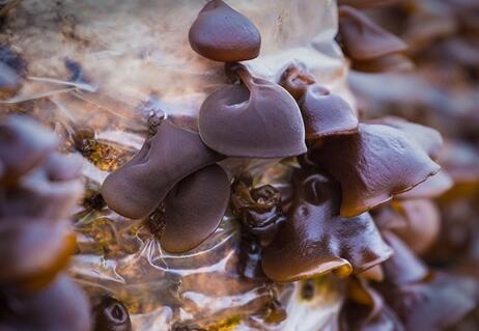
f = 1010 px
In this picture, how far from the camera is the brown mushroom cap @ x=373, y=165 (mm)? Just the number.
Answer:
397
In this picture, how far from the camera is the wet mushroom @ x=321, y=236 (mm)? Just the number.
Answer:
403
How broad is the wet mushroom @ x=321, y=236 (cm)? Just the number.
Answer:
4.7
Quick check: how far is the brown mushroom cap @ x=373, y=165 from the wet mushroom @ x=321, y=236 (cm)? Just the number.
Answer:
3.5
